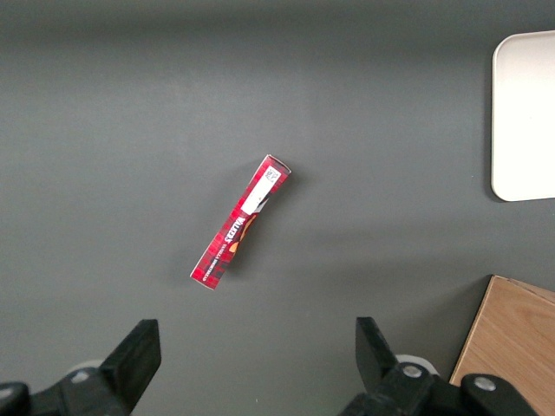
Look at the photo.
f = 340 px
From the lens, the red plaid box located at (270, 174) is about 48.7 centimetres away.
